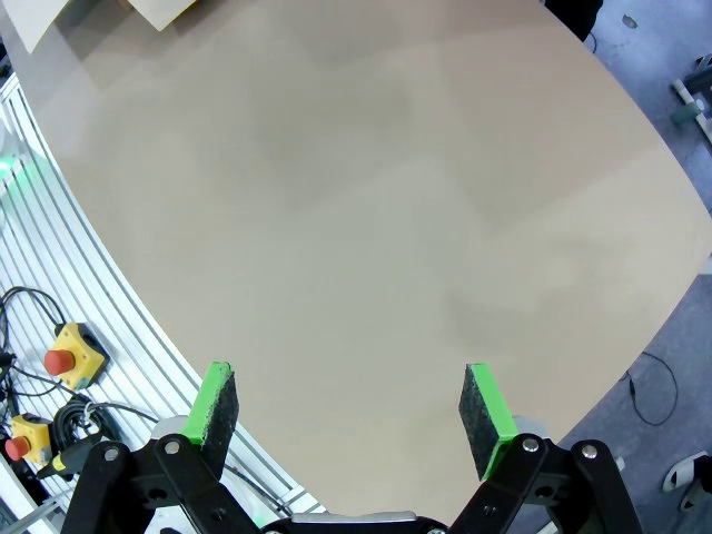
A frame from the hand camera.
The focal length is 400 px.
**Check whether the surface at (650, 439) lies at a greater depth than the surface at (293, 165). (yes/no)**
Yes.

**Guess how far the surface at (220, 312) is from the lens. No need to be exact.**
The surface at (220, 312) sits 0.40 m from the camera.

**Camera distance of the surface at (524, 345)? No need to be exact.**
The camera sees the surface at (524, 345) at a depth of 0.39 m.

